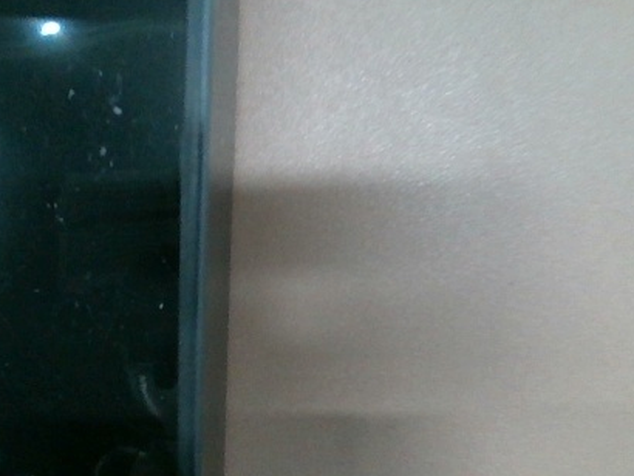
please estimate depth for point (560,384)
Answer in a sentence.
Answer:
Point (560,384) sits 0.20 m from the camera.
Could you estimate how far point (384,257) is from the camera? Answer in a sentence.
Answer:
The camera sees point (384,257) at a depth of 0.20 m.
Depth estimate for point (228,93), please. Answer in a sentence.
Answer:
The z-distance from the camera to point (228,93) is 0.18 m.
Compute the depth of point (276,377) in camera coordinates. Answer in a sentence.
Answer:
In camera coordinates, point (276,377) has a depth of 0.20 m.
Range to point (17,23)? Answer in a sentence.
Answer:
Point (17,23) appears at a camera distance of 0.19 m.
